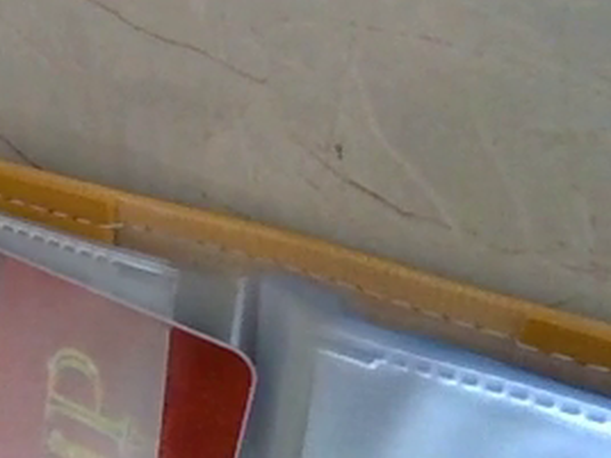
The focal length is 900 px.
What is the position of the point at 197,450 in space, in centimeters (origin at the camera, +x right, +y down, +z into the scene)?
(-1.3, 2.6, 10.6)

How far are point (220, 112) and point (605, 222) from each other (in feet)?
0.128

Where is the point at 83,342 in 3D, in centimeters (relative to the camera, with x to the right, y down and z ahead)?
(-2.7, 1.4, 10.9)

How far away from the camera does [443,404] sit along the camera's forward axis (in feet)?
0.307

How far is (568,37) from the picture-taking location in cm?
8.3

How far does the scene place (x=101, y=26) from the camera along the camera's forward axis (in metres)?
0.098

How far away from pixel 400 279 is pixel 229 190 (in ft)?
0.067

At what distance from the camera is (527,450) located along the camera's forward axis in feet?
0.300

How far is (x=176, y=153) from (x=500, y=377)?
41mm

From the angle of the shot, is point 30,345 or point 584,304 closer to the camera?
point 584,304

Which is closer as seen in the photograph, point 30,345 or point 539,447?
point 539,447

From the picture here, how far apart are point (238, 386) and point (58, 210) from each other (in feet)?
0.099

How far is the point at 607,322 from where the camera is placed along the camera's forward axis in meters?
0.090

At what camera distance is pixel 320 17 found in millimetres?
89

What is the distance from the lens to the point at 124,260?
0.104 m

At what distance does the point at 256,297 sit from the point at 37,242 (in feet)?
0.094

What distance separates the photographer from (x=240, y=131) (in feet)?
0.316

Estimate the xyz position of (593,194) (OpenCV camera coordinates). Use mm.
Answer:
(26, -3, 87)

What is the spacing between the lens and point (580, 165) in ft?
0.282
